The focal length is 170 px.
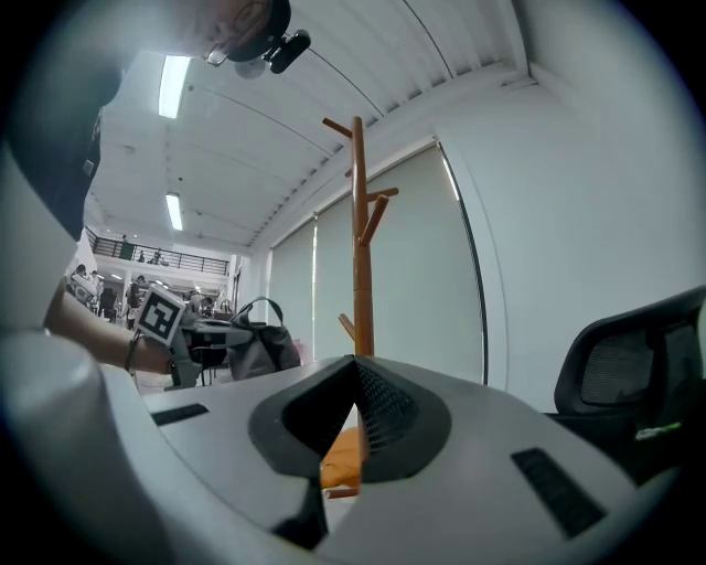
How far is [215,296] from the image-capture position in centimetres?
640.7

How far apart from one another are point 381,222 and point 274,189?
1844 millimetres

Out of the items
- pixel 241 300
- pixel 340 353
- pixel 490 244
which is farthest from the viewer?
pixel 241 300

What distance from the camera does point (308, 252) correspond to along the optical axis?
237.0cm

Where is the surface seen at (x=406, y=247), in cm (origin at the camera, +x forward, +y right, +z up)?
(134.8, 42.4, 25.1)

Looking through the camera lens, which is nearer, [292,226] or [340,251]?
[340,251]

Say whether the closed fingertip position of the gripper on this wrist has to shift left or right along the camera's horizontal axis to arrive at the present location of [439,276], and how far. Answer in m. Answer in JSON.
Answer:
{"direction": "right", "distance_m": 0.624}

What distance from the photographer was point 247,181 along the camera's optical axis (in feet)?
6.461

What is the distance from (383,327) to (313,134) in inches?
82.13

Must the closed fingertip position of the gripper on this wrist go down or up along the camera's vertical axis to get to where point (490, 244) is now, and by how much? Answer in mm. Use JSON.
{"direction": "up", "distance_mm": 241}

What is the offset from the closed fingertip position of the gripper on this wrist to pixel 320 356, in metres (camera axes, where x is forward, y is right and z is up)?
(1.786, -0.424, -0.913)

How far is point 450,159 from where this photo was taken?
945 mm

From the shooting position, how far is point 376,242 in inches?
61.22

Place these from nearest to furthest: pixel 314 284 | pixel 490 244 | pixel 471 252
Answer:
pixel 490 244 → pixel 471 252 → pixel 314 284

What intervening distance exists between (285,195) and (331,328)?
2.166 m

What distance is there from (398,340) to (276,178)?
2.526 meters

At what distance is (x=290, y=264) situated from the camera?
8.924 feet

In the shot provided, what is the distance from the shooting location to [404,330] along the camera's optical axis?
1283 millimetres

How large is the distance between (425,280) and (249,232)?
387.5 centimetres

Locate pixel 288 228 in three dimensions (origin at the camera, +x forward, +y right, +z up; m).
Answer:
(2.804, -1.207, 0.875)

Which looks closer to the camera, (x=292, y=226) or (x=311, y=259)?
(x=311, y=259)

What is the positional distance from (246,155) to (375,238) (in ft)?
6.171

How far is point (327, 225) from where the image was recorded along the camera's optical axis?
214.2 centimetres

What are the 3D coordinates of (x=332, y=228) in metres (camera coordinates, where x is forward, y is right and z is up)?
(2.047, -0.294, 0.617)

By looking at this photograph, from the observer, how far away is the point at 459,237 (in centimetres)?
107.2

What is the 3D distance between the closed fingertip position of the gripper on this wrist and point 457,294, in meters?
1.192
